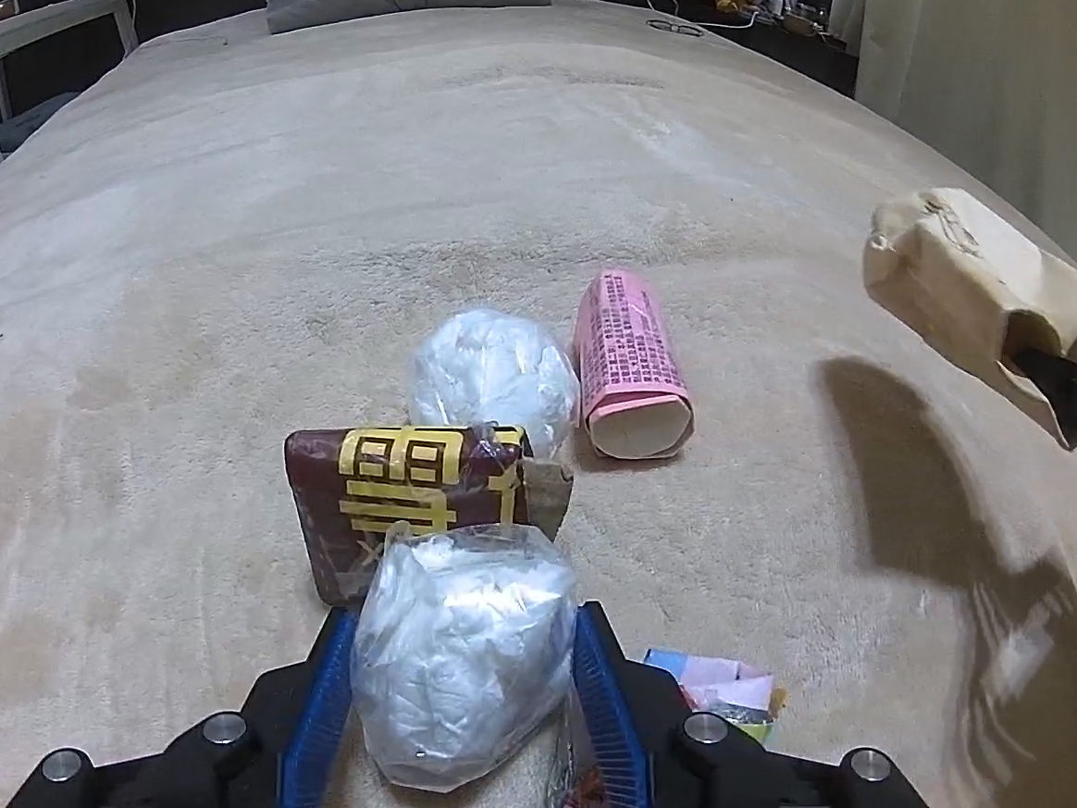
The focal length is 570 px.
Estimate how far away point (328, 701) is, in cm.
9.2
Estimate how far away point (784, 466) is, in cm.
16.6
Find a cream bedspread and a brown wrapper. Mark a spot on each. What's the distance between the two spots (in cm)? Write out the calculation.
Cream bedspread: pixel (27, 521), depth ≈ 15.7 cm
Brown wrapper: pixel (355, 479), depth ≈ 11.8 cm
Gap across the image ≈ 13.3 cm
Depth gap = 15.7 − 11.8 = 3.9 cm
Total distance = √(gap across the image² + depth gap²) = √(13.3² + 3.9²) = 13.9 cm
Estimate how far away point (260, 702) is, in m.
0.086
